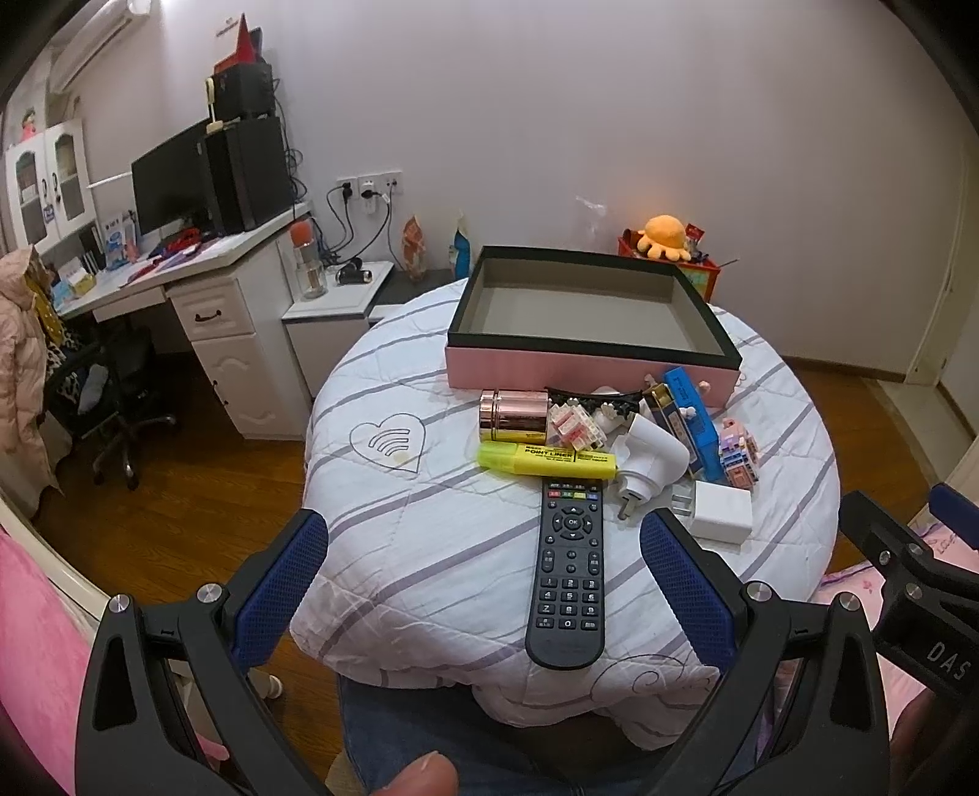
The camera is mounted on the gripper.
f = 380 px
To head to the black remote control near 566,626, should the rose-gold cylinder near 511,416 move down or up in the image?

down

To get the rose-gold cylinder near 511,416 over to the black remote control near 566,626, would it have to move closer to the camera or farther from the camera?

closer

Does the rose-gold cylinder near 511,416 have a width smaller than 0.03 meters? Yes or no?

no

